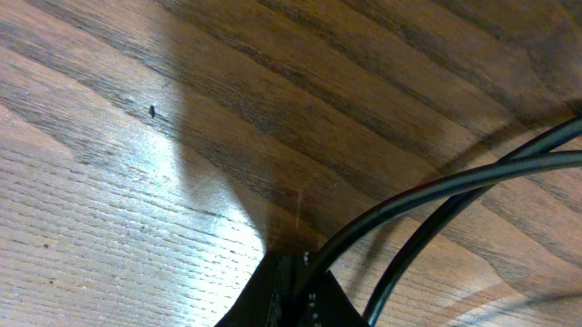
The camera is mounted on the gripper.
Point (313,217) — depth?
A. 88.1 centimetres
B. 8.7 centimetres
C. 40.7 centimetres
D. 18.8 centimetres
B
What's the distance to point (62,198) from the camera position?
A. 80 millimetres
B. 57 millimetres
A
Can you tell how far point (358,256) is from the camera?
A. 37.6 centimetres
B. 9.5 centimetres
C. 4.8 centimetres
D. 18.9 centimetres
B
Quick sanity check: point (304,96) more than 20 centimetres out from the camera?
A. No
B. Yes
A
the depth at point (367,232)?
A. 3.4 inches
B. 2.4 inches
A
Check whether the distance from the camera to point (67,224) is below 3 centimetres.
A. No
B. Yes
A
